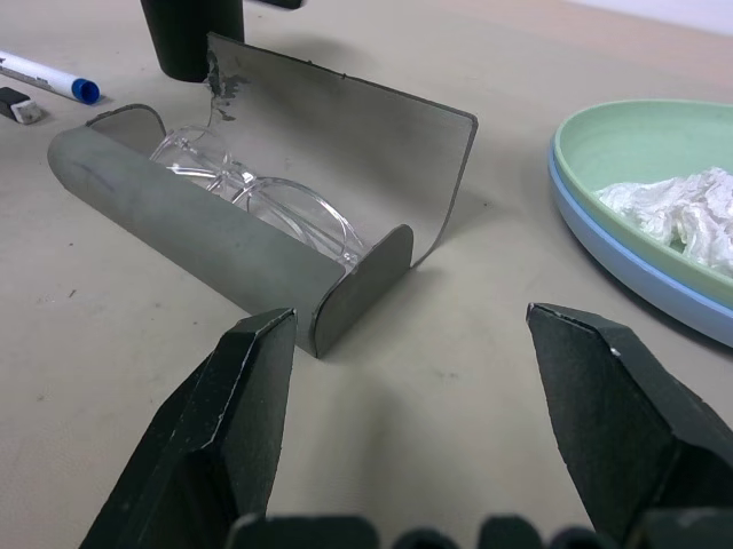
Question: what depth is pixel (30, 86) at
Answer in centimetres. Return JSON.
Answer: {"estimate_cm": 27.3}

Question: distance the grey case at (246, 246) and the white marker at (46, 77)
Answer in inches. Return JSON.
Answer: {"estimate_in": 8.4}

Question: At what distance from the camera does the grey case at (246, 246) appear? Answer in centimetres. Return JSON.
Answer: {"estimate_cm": 14.8}

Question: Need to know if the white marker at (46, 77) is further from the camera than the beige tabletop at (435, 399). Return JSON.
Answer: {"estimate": true}

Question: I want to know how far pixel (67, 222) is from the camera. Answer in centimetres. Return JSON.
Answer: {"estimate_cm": 19.2}

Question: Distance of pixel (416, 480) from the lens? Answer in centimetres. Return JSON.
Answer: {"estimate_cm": 12.2}

